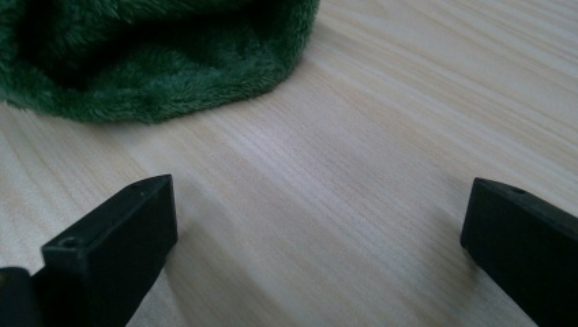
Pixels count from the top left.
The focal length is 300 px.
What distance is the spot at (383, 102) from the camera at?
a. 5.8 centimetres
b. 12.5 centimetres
b.
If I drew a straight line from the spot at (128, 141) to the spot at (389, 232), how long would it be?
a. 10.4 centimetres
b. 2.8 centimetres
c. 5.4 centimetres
a.
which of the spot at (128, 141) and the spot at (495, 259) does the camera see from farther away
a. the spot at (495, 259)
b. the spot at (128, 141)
b.
